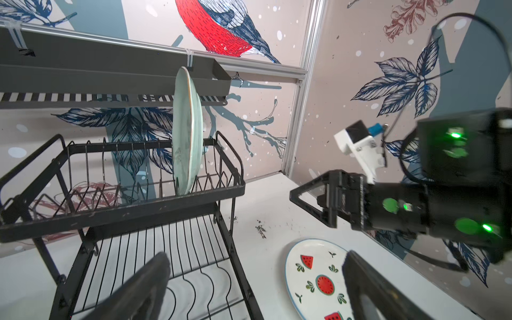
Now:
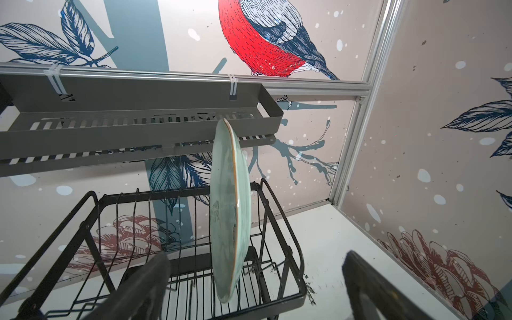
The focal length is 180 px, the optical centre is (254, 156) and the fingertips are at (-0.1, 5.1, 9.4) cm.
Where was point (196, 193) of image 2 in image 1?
[160, 146]
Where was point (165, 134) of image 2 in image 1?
[130, 84]
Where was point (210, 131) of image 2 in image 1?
[170, 86]
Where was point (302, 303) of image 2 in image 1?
[243, 192]
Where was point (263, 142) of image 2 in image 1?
[217, 104]
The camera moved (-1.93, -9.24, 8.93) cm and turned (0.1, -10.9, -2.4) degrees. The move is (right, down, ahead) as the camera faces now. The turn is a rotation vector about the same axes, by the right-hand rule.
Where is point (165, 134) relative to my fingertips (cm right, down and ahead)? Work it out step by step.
Same point in image 1: (130, 84)
Lens distortion: small, but non-square pixels can throw off triangulation
Depth by eye ≈ 25.5 cm
Right of the camera ≈ -12.7 cm
Down from the camera ≈ -2.9 cm
Offset = (right, down, depth) - fingertips = (-12.7, -2.9, 25.5) - (-0.1, 5.1, 9.4) = (-12.6, -8.0, 16.1) cm
Between the fingers? no
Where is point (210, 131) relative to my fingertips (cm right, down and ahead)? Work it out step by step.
Same point in image 1: (170, 86)
Lens distortion: small, but non-square pixels can throw off triangulation
Depth by eye ≈ 28.0 cm
Right of the camera ≈ -6.9 cm
Down from the camera ≈ -3.6 cm
Offset = (right, down, depth) - fingertips = (-6.9, -3.6, 28.0) - (-0.1, 5.1, 9.4) = (-6.8, -8.7, 18.6) cm
Between the fingers? no
